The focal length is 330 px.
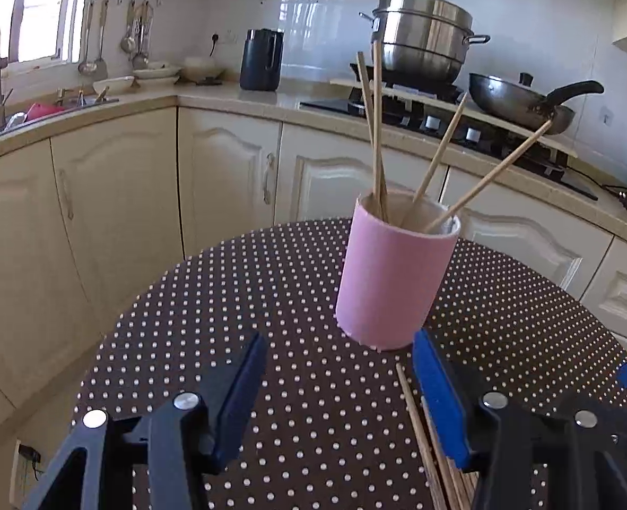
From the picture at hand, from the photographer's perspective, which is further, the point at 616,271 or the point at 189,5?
the point at 189,5

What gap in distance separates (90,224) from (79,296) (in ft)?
0.71

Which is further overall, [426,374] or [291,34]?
[291,34]

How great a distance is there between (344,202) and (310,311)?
0.51 m

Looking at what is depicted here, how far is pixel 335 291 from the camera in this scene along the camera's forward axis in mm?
315

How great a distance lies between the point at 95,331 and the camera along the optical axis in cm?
86.4

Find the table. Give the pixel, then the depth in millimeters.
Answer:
[282,303], 292 millimeters

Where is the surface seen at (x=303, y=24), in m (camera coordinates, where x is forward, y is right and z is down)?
(1.124, -0.060, -0.965)

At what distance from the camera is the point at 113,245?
855mm

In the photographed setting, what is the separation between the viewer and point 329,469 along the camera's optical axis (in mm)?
168

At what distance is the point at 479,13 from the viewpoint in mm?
789

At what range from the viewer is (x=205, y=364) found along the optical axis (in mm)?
224

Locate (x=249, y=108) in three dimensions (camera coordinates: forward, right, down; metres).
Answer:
(0.759, -0.167, -0.368)

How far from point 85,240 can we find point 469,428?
0.97m

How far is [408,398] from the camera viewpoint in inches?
8.40

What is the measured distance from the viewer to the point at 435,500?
0.15 meters

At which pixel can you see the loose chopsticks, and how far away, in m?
(429,464), 0.168 m

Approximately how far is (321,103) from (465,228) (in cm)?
47.7

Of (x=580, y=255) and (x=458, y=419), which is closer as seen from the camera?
(x=458, y=419)
